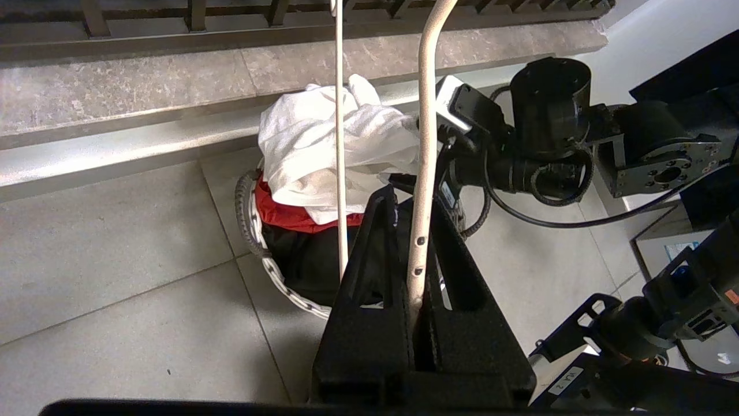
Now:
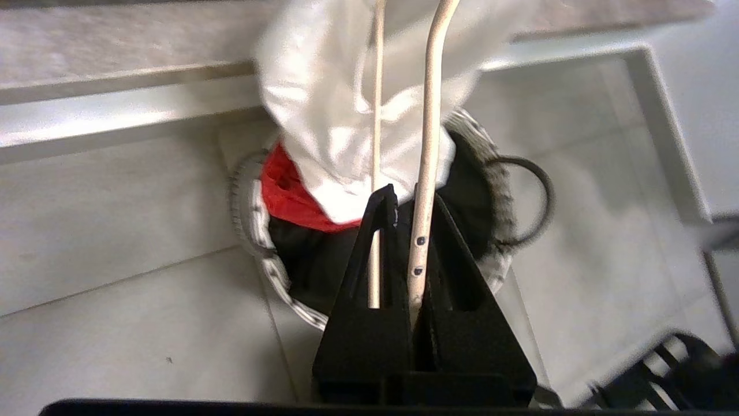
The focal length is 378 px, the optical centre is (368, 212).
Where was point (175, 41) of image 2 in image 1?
[173, 86]
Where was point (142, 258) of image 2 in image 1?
[138, 280]
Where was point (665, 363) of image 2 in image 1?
[589, 317]
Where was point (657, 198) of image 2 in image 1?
[587, 197]
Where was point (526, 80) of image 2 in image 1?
hidden
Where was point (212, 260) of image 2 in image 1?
[203, 277]
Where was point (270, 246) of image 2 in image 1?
[266, 247]
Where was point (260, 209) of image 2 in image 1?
[256, 217]
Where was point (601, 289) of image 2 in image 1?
[549, 279]
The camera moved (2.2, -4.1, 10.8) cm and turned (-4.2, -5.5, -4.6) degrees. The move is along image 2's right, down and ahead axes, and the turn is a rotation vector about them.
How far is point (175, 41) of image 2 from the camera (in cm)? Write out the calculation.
Same point in image 1: (173, 86)
Lens distortion: small
Corrected for the turn = (173, 86) rotated by (4.2, 5.5, 4.6) degrees = (224, 47)
Parallax in x = 224 - 175 = 49 px
Pixels from centre = 224 - 368 = -144 px
Depth = (focal length * move right - pixels from centre * move ahead) / parallax = (378 * 2.2 - (-144) * 10.8) / 49 = (831.6 - (-1555.2)) / 49 = 2386.8 / 49 = 48.7 cm
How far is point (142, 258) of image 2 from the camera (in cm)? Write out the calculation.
Same point in image 1: (138, 280)
Lens distortion: small
Corrected for the turn = (138, 280) rotated by (4.2, 5.5, 4.6) degrees = (183, 233)
Parallax in x = 183 - 142 = 41 px
Pixels from centre = 183 - 368 = -185 px
Depth = (focal length * move right - pixels from centre * move ahead) / parallax = (378 * 2.2 - (-185) * 10.8) / 41 = (831.6 - (-1998)) / 41 = 2829.6 / 41 = 69.0 cm
